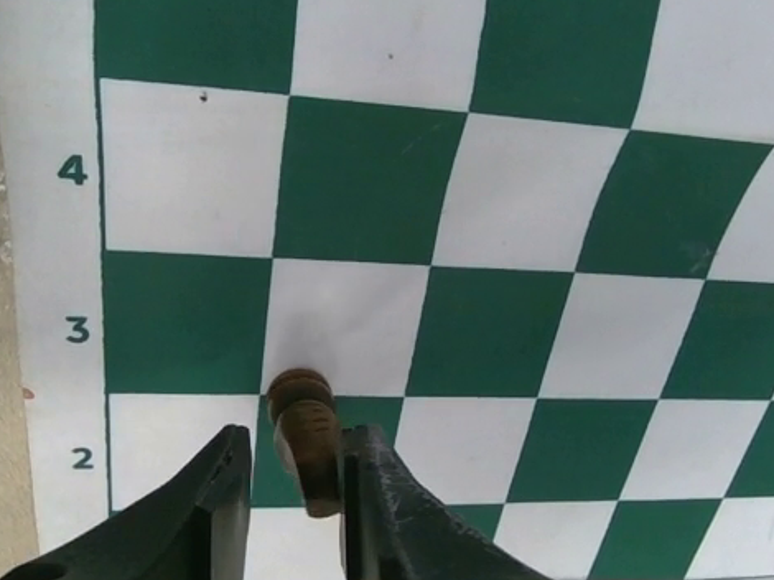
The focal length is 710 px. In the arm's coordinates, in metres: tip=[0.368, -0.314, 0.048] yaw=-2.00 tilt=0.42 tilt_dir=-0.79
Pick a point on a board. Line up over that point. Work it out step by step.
Board: pixel (572, 175)
Spot straight below the gripper: (298, 402)
Gap right in the picture ≈ 0.064 m
Gap up in the picture ≈ 0.047 m
Picture right, in the arm's axes = (cos(yaw), sin(yaw)) = (cos(-2.00), sin(-2.00)) = (-0.416, -0.909)
Picture up, in the arm's axes = (-sin(yaw), cos(yaw)) = (0.909, -0.416)
Move = gap right × picture right + gap up × picture up = 0.064 × (-0.416, -0.909) + 0.047 × (0.909, -0.416) = (0.016, -0.078) m
Target = tip + move = (0.368, -0.314) + (0.016, -0.078) = (0.384, -0.392) m
Distance to move = √(0.016² + (-0.078)²) = 0.080 m
Lined up before moving (within 0.02 m)? 0.080 ≥ 0.02, so no
